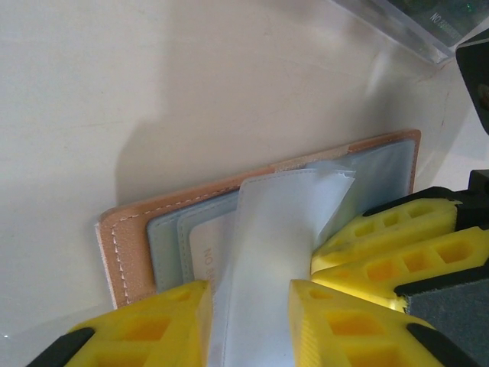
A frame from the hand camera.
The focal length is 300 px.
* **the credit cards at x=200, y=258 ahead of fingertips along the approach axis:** 0.8 cm
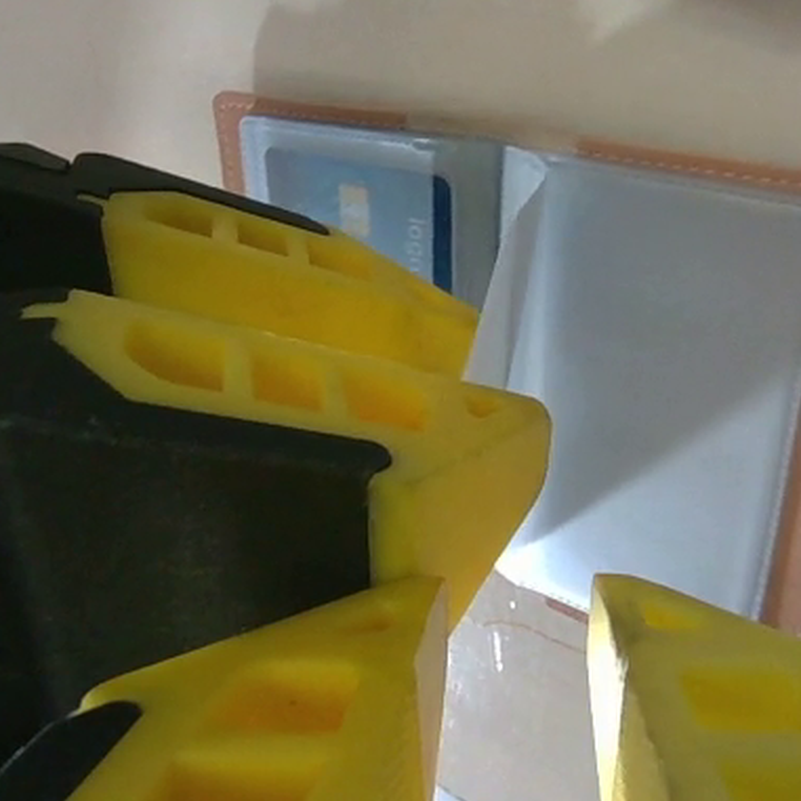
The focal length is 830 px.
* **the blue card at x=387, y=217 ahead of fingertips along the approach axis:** 9.4 cm
